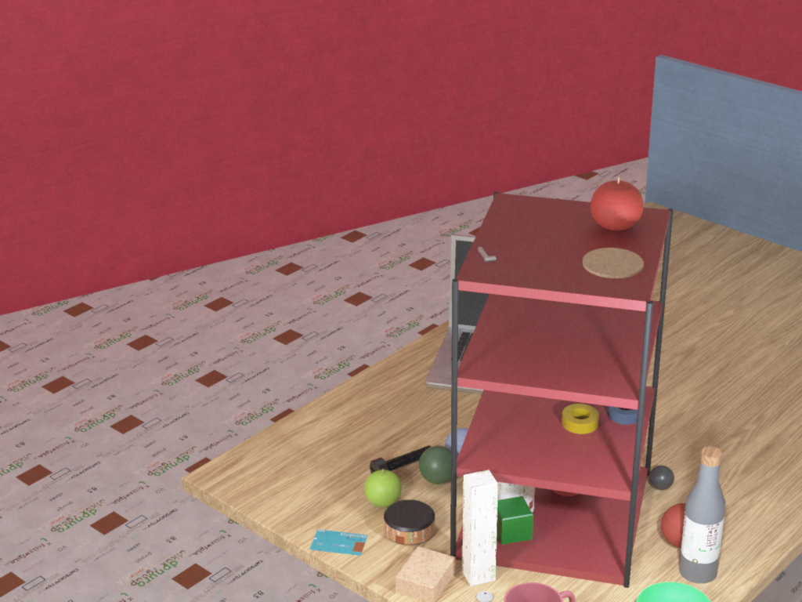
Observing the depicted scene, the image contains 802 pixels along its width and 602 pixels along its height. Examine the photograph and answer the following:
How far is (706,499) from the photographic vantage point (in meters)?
2.254

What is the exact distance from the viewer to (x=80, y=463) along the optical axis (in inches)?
154.71

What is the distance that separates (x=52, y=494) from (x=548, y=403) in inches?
71.26

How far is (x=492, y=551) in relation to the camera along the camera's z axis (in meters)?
2.304

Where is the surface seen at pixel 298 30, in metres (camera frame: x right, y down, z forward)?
(-0.325, -0.858, 4.694)

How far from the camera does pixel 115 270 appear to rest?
4752 mm

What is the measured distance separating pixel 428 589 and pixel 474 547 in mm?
96

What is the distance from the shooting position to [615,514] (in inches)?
96.65

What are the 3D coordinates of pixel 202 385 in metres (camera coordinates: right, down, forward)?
(-0.573, 0.243, 4.261)

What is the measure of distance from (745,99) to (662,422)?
89.8 centimetres

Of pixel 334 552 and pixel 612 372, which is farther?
pixel 334 552

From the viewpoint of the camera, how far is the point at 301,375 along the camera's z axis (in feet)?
14.107

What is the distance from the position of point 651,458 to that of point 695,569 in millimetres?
287

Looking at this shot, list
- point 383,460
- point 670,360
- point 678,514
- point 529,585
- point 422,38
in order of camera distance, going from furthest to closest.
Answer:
point 422,38, point 670,360, point 383,460, point 678,514, point 529,585

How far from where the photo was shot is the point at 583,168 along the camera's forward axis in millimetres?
5507

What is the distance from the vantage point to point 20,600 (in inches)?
136.03

